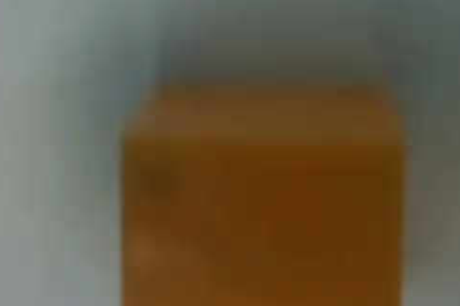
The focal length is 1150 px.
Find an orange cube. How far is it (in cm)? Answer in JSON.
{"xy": [264, 244], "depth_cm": 15.8}
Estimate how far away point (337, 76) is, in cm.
19.5
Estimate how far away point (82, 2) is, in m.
0.19
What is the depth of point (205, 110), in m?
0.18
